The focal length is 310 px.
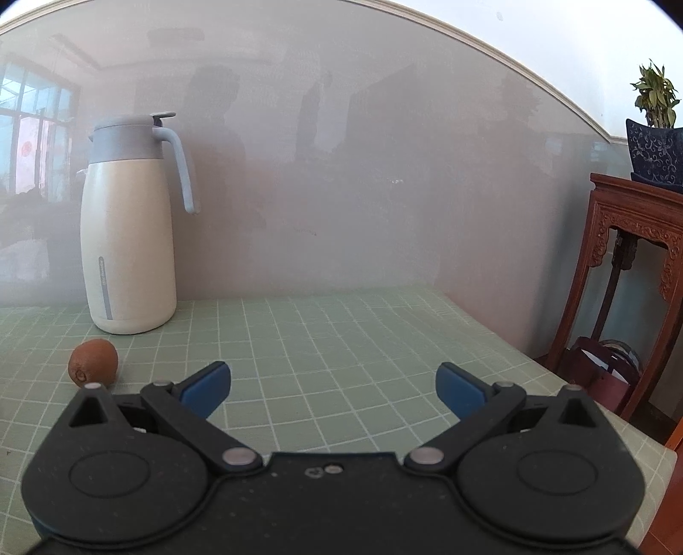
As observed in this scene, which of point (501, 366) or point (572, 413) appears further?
point (501, 366)

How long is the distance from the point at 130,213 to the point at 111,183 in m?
0.043

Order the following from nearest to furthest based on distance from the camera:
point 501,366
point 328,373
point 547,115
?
point 328,373 < point 501,366 < point 547,115

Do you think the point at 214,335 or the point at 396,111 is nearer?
the point at 214,335

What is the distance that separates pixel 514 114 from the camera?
1.791 feet

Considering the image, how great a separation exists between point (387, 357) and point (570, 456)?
0.307 metres

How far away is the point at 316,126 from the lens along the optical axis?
0.439m

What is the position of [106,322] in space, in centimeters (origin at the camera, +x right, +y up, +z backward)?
(-27.3, -4.0, -31.0)

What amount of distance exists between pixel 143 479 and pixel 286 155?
462mm

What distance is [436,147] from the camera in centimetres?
51.3

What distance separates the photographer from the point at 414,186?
0.524m

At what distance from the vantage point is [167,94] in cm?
34.9

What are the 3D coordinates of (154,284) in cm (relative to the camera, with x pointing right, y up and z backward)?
(-21.4, 0.6, -33.5)

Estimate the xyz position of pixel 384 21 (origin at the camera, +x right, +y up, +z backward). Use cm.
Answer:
(8.8, 46.8, -40.3)

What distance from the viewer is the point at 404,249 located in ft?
1.826

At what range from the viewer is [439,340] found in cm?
39.7

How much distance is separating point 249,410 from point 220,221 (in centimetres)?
29.1

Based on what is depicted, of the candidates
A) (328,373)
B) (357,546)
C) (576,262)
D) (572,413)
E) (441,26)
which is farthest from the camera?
(576,262)

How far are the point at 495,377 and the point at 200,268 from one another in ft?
1.395

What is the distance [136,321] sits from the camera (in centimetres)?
32.4

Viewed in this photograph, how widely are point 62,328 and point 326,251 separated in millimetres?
420

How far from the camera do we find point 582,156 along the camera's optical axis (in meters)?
0.670

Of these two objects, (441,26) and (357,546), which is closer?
(357,546)
